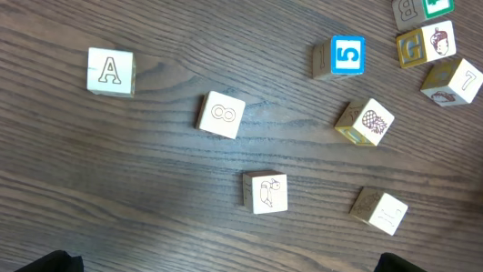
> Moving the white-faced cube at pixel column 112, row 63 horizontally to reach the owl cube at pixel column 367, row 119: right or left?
Right.
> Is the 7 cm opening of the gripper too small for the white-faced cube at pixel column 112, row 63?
Nope.
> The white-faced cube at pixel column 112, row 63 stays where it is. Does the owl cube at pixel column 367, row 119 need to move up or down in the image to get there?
Up.
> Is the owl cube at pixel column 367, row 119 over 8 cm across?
Nope.
